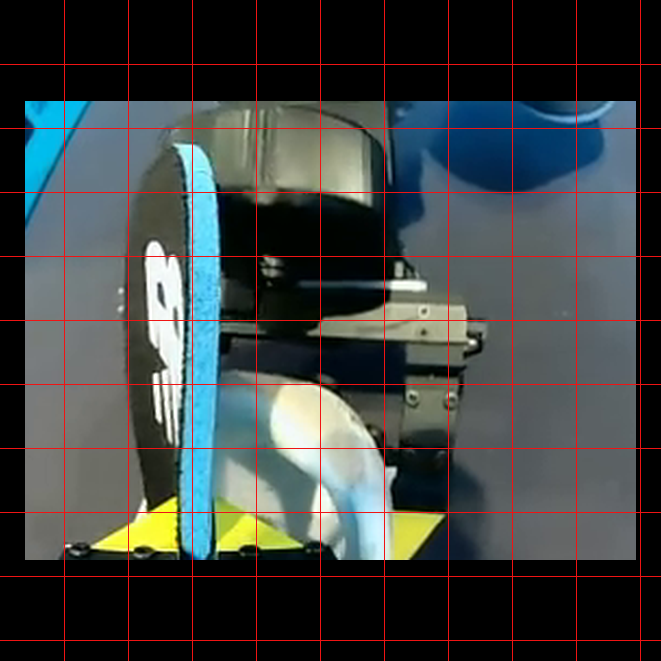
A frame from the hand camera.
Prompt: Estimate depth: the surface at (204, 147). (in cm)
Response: 10.5 centimetres

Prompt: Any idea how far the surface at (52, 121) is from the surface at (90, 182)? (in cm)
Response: 10.2 centimetres

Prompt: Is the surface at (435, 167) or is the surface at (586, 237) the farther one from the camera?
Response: The surface at (435, 167)

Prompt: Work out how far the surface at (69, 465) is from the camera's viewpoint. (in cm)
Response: 22.7 centimetres

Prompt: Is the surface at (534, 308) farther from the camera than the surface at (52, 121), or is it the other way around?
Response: The surface at (52, 121)

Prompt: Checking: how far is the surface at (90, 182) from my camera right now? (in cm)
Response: 34.7 centimetres

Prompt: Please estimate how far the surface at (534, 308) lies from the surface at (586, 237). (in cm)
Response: 7.0 centimetres

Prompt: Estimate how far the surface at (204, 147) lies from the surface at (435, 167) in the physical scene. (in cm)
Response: 22.7 centimetres

